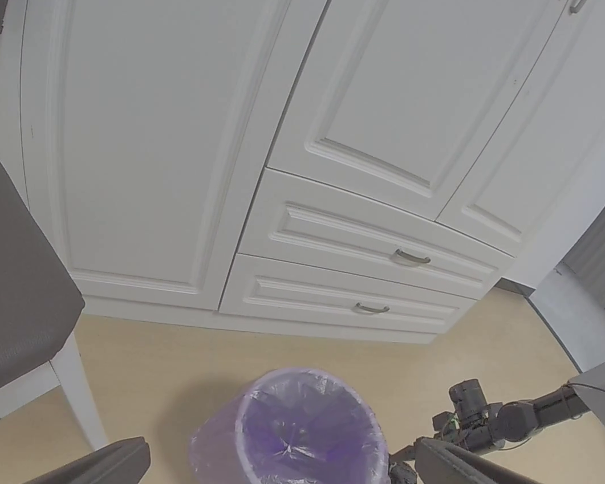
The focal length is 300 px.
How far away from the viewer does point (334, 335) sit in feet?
2.756

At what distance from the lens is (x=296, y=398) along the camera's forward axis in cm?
41.9

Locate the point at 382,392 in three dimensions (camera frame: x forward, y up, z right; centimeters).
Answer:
(75.7, -42.0, 23.5)

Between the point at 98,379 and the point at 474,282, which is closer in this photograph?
the point at 98,379

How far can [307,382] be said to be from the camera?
16.95 inches

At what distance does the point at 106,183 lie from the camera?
432mm

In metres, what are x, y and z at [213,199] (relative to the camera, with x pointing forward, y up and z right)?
(0.502, 0.077, -0.152)

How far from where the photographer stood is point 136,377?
1.720 feet

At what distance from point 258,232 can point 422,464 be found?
20.09 inches

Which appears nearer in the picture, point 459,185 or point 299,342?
point 459,185

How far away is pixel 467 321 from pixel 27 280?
1558 millimetres

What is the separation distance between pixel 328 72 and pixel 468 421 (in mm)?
577

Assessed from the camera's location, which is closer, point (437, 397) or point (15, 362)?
point (15, 362)

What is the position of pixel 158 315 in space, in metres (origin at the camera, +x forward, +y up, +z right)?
(0.640, -0.167, -0.345)

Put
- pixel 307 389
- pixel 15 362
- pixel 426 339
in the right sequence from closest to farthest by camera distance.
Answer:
pixel 15 362 → pixel 307 389 → pixel 426 339

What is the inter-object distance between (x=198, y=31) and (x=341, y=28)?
19.4 centimetres

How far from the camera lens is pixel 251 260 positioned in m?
0.597

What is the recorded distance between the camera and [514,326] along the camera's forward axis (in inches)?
59.98

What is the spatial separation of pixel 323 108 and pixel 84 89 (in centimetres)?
35.3

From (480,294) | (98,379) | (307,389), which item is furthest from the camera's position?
(480,294)

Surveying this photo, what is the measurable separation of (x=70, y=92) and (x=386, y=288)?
759 millimetres

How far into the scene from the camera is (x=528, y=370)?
1207 millimetres

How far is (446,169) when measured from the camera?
56.9 cm
